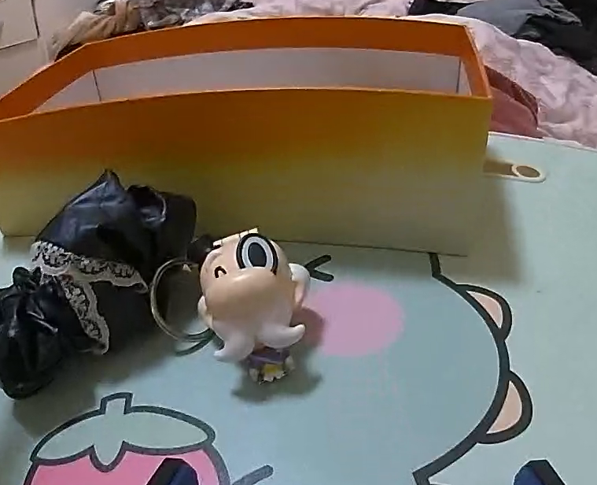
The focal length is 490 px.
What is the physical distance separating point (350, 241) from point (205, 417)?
92 mm

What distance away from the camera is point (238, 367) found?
15.1cm

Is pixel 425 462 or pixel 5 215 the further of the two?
pixel 5 215

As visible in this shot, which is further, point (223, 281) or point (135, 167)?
point (135, 167)

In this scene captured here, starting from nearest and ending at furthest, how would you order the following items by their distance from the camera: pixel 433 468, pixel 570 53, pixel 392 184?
1. pixel 433 468
2. pixel 392 184
3. pixel 570 53

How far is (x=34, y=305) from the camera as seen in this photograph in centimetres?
13.8

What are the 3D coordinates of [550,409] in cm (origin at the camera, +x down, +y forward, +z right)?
(4.9, 12.6, 7.7)

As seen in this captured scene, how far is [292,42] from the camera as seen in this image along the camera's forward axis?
261mm

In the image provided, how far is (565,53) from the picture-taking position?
804 millimetres

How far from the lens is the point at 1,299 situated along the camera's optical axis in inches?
5.51

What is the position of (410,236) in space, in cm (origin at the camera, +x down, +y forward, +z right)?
(-0.3, 18.6, 4.4)

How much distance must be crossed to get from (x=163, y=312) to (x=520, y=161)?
20.1 cm

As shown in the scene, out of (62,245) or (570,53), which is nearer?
(62,245)

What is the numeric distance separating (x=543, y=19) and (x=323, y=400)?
0.971 metres

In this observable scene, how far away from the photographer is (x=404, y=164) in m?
0.166

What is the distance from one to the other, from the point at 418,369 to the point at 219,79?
21.2 centimetres

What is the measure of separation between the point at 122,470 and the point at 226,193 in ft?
0.359

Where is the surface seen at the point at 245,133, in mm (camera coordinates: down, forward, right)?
(-39, 170, -19)

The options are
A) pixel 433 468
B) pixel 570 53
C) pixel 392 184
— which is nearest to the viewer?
pixel 433 468

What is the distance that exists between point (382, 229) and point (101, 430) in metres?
0.125

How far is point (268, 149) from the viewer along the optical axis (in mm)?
173

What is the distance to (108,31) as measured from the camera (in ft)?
3.983

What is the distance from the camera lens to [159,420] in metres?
0.136
